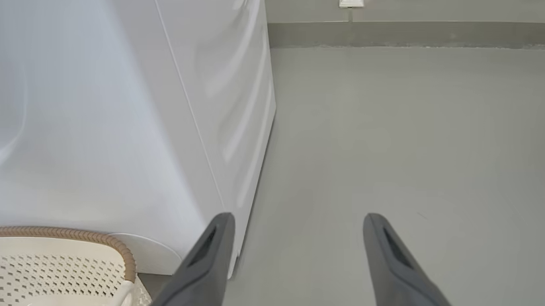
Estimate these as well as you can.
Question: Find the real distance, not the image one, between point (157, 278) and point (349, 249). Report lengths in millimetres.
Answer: About 308 mm apart.

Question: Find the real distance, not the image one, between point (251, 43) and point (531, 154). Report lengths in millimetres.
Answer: About 589 mm apart.

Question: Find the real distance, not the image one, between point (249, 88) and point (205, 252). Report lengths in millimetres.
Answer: About 476 mm apart.

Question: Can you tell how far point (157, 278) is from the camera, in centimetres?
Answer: Close to 48.9 cm.

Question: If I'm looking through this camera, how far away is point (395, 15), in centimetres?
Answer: Estimated at 102.3 cm.

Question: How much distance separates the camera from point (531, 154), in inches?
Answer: Close to 24.8 in.

